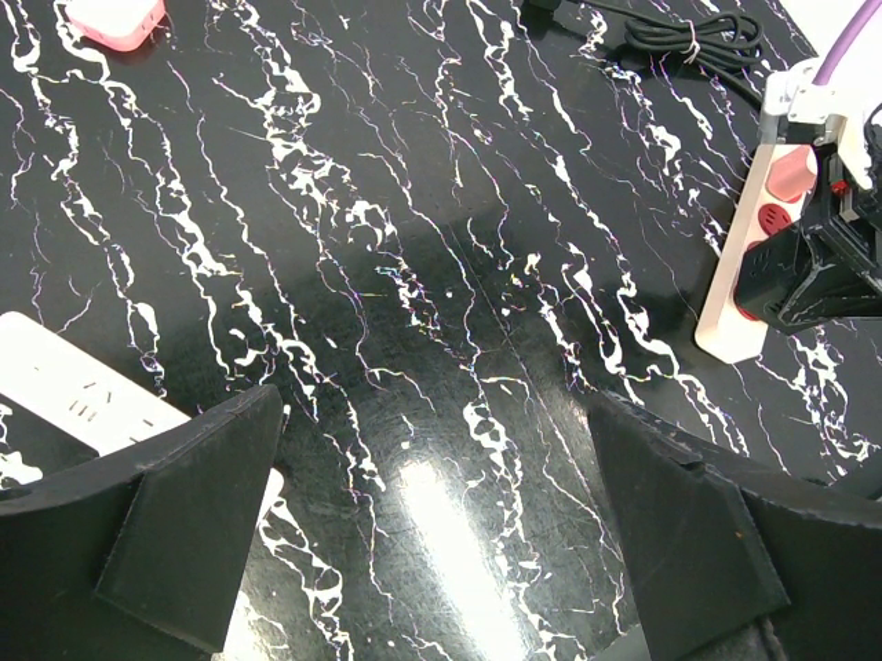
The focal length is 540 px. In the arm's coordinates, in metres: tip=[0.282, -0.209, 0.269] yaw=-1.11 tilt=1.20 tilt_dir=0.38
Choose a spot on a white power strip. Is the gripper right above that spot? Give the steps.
White power strip: pixel (50, 378)
Spot straight below the gripper: (367, 472)
Gap right in the picture: about -0.199 m
Gap up in the picture: about 0.047 m
Picture right, in the arm's axes = (cos(yaw), sin(yaw)) = (cos(-1.11), sin(-1.11)) = (0.445, -0.896)
Picture up, in the arm's axes = (-sin(yaw), cos(yaw)) = (0.896, 0.445)
Move = gap right * picture right + gap up * picture up = -0.199 * (0.445, -0.896) + 0.047 * (0.896, 0.445) = (-0.046, 0.199) m
Goal = tip + move = (0.282, -0.209) + (-0.046, 0.199) = (0.236, -0.010) m
Length of the move = sqrt((-0.046)^2 + 0.199^2) = 0.204 m
Lined up (within 0.02 m)? 0.204 >= 0.02, so no
